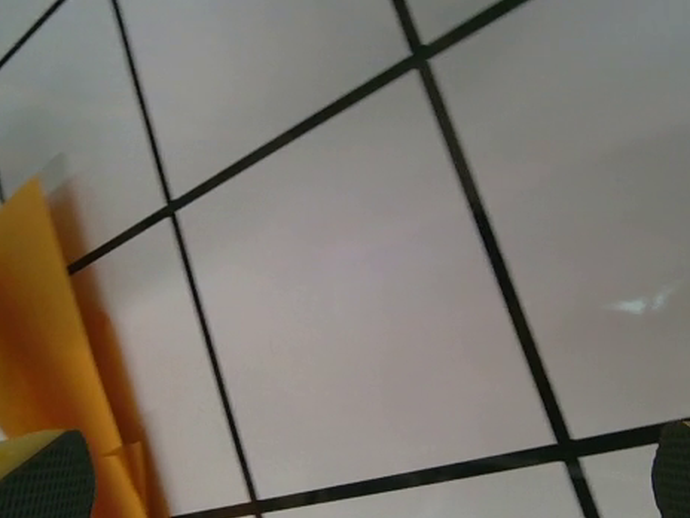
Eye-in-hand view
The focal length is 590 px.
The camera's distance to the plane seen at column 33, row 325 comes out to 24 cm.
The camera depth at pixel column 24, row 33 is 24 cm.
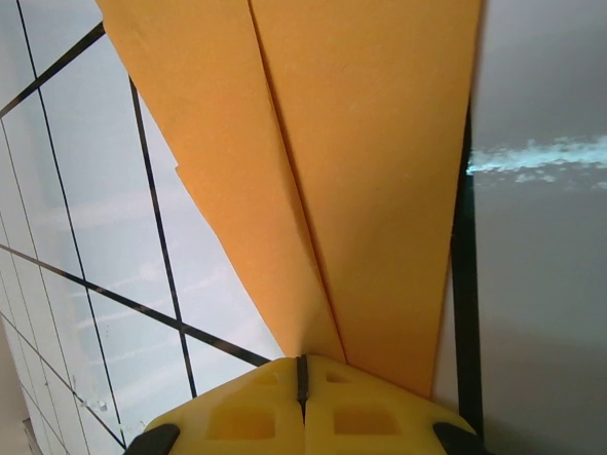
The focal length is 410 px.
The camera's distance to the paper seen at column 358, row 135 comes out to 7 cm.
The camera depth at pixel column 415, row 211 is 7 cm.
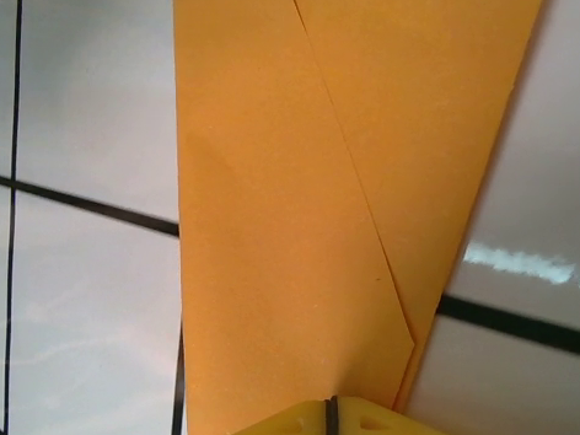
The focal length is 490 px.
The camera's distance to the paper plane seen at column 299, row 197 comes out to 10 cm.
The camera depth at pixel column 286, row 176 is 10 cm.
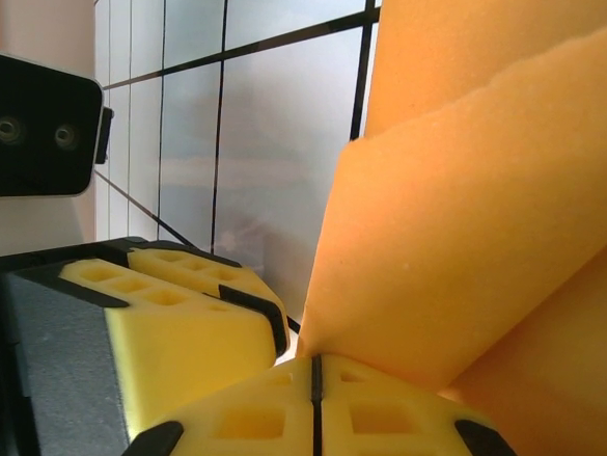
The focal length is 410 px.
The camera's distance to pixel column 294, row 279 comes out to 15 cm.
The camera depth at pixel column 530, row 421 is 8 cm.
